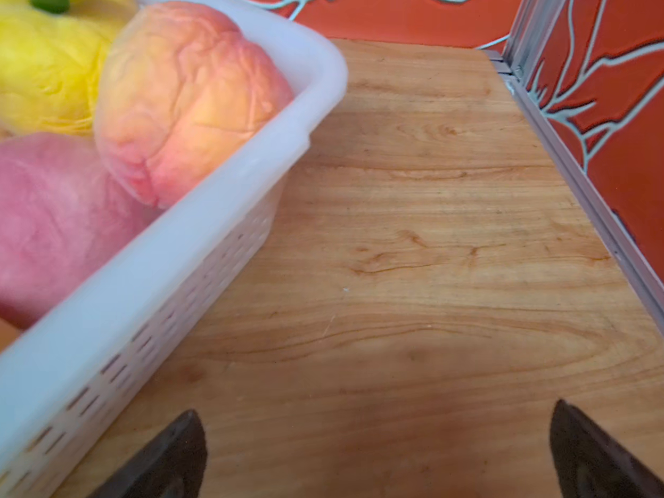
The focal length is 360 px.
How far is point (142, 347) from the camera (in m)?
0.135
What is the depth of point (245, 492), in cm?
14.3
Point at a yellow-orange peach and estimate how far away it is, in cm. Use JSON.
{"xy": [193, 87], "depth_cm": 12.2}
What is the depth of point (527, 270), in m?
0.233
